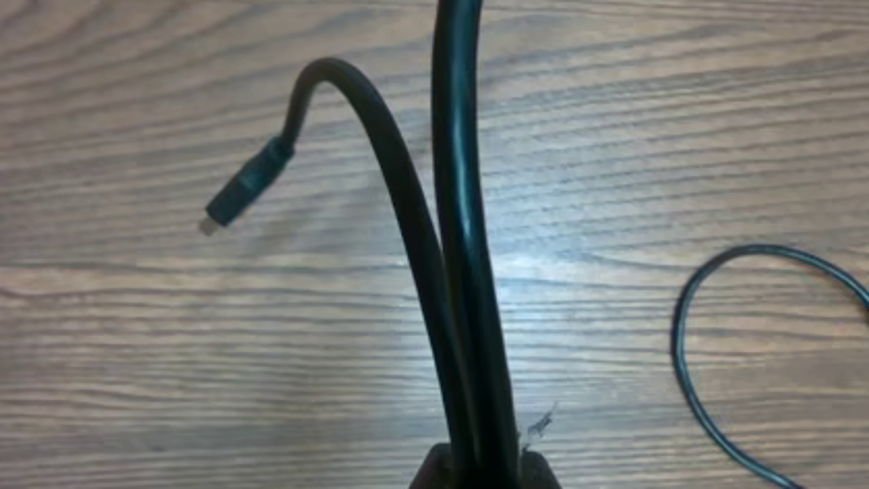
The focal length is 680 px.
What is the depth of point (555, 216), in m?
0.323
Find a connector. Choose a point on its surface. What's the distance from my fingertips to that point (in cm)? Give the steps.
Where the fingertips would meet: at (496, 483), depth ~ 9.5 cm
Connector: at (263, 168), depth ~ 30.3 cm
Forward = object depth - fingertip depth = 30.3 - 9.5 = 20.8 cm
Right of the fingertips ~ -10.7 cm
Down from the fingertips ~ -6.8 cm
Distance = sqrt(forward**2 + right**2 + down**2) = sqrt(20.8**2 + (-10.7)**2 + (-6.8)**2) = 24.4 cm
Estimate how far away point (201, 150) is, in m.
0.301
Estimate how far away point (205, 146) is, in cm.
30.1
